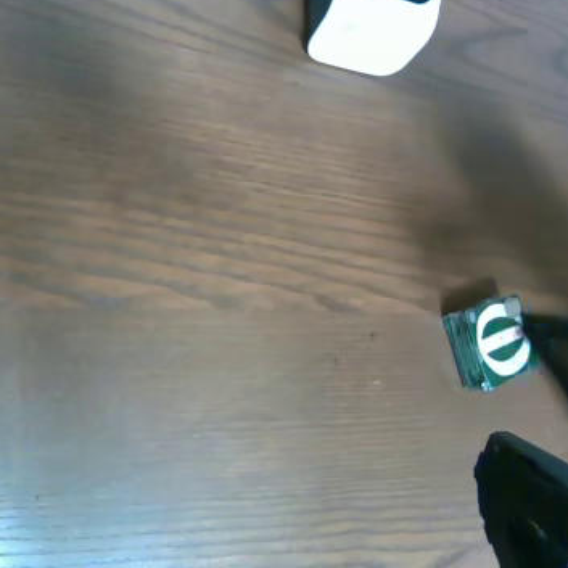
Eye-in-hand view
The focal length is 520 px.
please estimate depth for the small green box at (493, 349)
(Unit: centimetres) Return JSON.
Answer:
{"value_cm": 40.3}
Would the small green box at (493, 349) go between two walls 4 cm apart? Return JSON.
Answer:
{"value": false}
